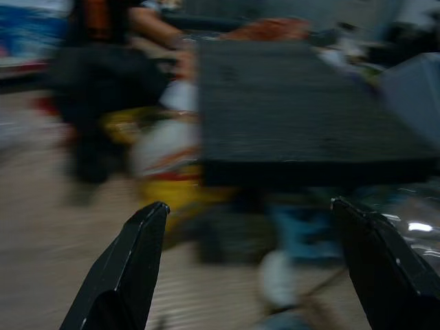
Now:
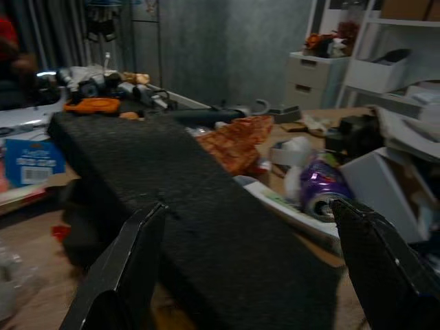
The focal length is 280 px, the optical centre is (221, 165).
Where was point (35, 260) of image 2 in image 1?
[22, 127]
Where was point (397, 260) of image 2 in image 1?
on the gripper
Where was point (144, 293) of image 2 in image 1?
on the gripper
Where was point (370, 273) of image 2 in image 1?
on the gripper
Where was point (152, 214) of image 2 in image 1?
on the gripper
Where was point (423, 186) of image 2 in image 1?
out of view
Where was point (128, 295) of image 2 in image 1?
on the gripper
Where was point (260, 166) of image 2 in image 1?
hidden
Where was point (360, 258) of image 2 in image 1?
on the gripper
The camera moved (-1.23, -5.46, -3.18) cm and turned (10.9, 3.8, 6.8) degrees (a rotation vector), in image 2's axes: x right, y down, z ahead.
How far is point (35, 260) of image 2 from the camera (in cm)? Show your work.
In image 1: (22, 127)
Lens distortion: small
Without the rotation = (22, 127) rotated by (-10.9, -3.8, -6.8) degrees = (-8, 206)
Disparity in y = 206 - 260 = -54 px
Pixels from centre = 206 - 165 = 41 px
Depth = (focal length * move down - pixels from centre * move ahead) / disparity = (280 * (-5.46) - 41 * (-3.18)) / (-54) = (-1528.8 - (-130.38)) / (-54) = -1398.42 / (-54) = 25.9 cm
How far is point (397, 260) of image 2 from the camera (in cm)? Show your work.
In image 1: it moves with the camera, so can't triangulate
Depth by eye ~ 7.1 cm
